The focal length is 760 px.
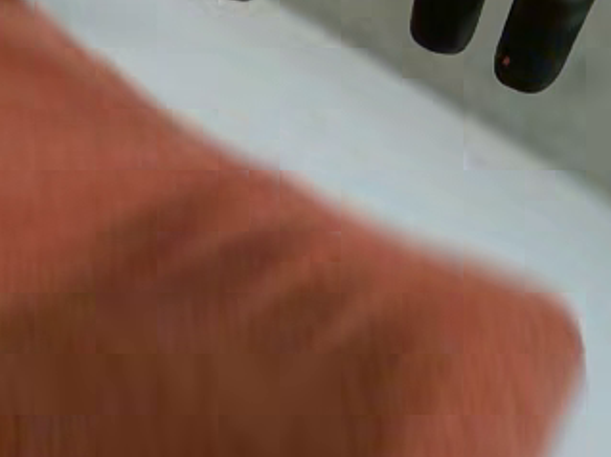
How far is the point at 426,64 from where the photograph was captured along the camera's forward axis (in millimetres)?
675

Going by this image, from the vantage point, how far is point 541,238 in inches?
19.98

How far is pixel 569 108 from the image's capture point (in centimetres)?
63.4

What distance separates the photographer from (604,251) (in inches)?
21.01

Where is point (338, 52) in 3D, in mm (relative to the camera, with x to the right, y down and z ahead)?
(26, -152, 665)

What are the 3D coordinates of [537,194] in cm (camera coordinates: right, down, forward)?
(16.8, -2.5, 58.0)

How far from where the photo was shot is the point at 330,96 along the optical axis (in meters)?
0.569

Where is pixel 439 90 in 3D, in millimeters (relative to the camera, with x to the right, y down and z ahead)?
(113, -118, 673)

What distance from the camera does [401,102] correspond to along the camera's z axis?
0.626 meters

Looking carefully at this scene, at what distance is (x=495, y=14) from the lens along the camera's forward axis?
0.639 meters

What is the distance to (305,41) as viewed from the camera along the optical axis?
2.137 ft

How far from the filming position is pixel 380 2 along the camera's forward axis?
678 mm
